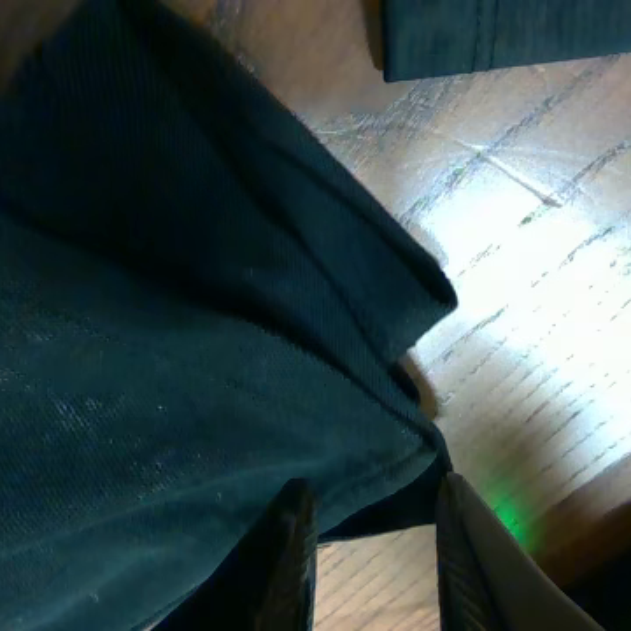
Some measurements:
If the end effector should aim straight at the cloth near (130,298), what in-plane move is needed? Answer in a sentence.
Slide 0.05 m left and 0.02 m up.
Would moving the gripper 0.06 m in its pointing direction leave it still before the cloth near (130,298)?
nope
